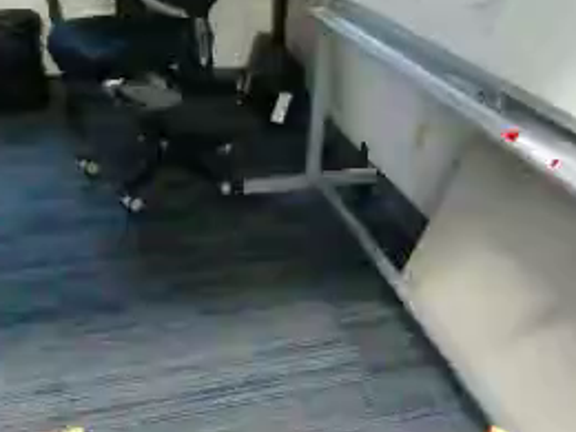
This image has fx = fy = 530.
Guess how far the spot at pixel (510,54) is from the lens. Report lengths in cm. Roughly is fine.
=> around 102 centimeters
What's the distance to the spot at pixel (428,273) from the camera position, in cm? Roughly is fine.
=> around 154 centimeters
please estimate depth for the spot at pixel (554,355)
Report lengths in cm. Roughly is fine.
=> around 111 centimeters
Next, the distance between the spot at pixel (554,355) and the spot at pixel (475,142). Report lengths in cm. Roughly is fine.
=> around 58 centimeters
